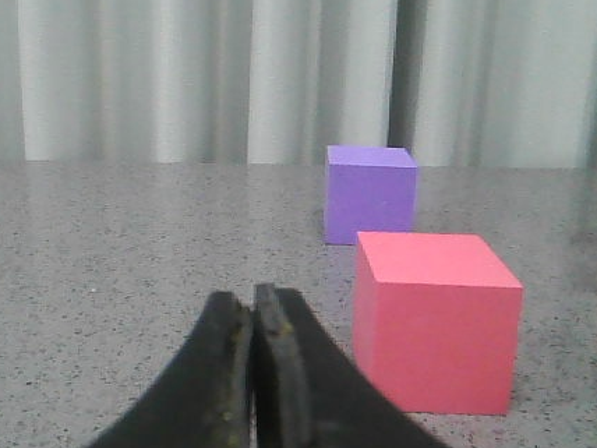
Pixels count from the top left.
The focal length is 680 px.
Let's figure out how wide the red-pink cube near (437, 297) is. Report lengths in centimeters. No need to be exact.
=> I'd put it at 7 cm.
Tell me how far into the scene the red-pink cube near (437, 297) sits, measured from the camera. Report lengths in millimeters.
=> Its depth is about 284 mm.
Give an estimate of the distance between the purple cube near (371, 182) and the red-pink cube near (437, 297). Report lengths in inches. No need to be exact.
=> 8 in or so.
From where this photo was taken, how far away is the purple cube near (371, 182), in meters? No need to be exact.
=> I'd say 0.48 m.
